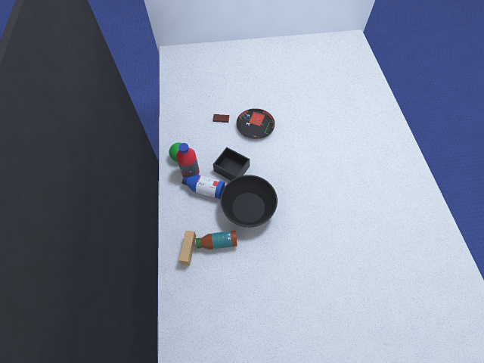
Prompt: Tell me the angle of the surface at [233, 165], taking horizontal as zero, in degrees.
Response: 0

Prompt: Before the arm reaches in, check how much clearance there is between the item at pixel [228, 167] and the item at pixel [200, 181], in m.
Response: 0.03

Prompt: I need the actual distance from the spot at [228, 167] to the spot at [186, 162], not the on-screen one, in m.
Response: 0.17

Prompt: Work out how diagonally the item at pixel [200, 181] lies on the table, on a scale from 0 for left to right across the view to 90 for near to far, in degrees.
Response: 17

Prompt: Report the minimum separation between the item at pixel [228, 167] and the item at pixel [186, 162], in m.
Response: 0.05

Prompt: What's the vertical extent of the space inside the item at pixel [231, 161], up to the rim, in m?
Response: 0.04

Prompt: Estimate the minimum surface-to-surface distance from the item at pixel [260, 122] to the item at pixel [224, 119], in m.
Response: 0.03

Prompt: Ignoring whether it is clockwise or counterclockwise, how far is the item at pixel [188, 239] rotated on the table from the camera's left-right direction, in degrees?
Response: 82

